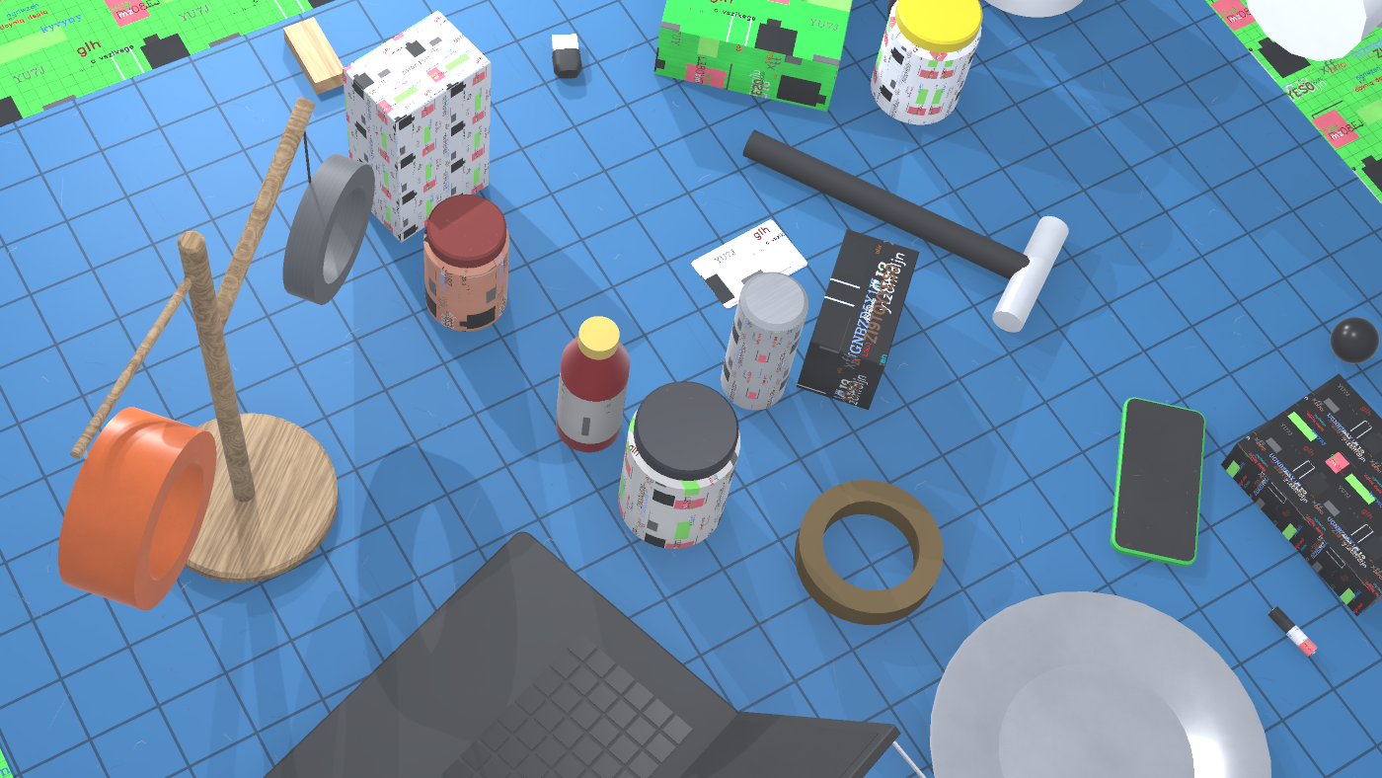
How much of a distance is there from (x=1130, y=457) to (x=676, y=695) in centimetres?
43.1

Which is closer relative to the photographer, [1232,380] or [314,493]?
[314,493]

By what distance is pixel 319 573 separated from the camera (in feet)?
4.973

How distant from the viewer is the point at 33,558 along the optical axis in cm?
149.8

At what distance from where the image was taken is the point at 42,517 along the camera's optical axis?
4.969ft

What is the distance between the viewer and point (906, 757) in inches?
58.61

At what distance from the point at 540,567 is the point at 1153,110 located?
2.374 ft

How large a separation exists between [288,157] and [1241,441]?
786 mm

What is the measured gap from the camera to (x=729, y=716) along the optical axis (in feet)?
4.859

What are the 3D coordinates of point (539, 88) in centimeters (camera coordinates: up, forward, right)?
(26.4, 175.7, -13.3)

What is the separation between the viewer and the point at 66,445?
154.5 cm

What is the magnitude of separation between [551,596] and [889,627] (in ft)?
0.861

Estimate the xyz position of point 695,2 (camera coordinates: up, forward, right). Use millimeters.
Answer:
(336, 1737, 4)

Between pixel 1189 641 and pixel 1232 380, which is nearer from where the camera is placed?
pixel 1189 641

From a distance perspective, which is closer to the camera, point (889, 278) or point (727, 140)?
point (889, 278)

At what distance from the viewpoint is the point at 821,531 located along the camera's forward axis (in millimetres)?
1549

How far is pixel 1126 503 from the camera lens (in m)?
1.607
